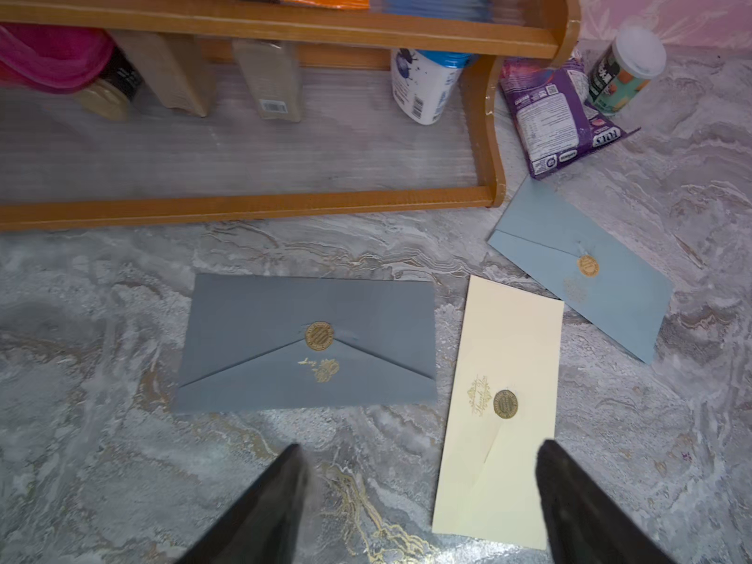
If a cover slid in from the right edge of the image, would the gold seal be hidden before or after the grey envelope?
before

If we cropped this photo down to only its right half, would the gold seal still be in it?
yes

As the camera sees it, on which side, left or right, is the grey envelope free to be touched without a sideways swipe also catching the white-lidded cup?
left

If the image were displayed upside down on a monitor, which of the grey envelope or the white-lidded cup would a viewer see further down the screen?
the white-lidded cup

